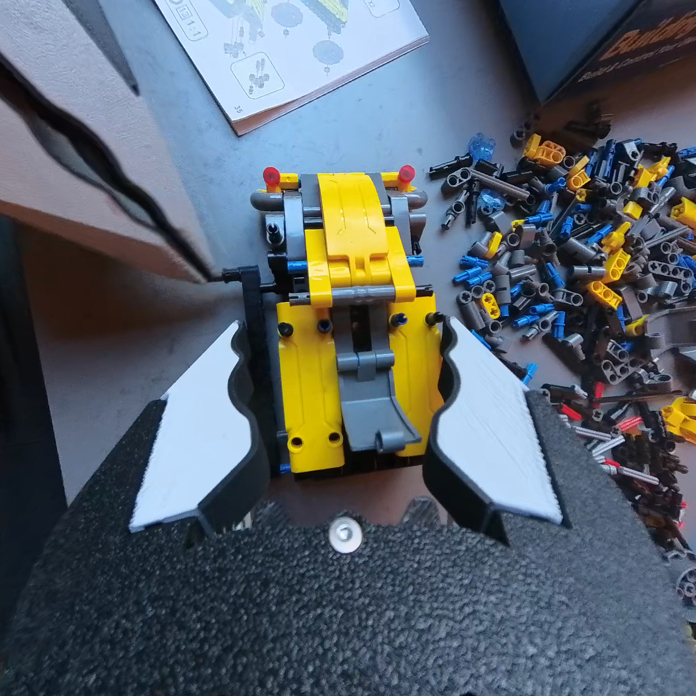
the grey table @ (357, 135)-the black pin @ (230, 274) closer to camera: the black pin
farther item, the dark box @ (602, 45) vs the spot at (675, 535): the spot at (675, 535)
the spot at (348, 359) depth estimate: 12.0 centimetres
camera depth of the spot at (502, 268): 16.4 centimetres
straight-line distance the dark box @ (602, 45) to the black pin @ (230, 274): 20.2 centimetres
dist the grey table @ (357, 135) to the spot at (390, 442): 16.6 centimetres
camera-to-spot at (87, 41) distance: 9.0 centimetres
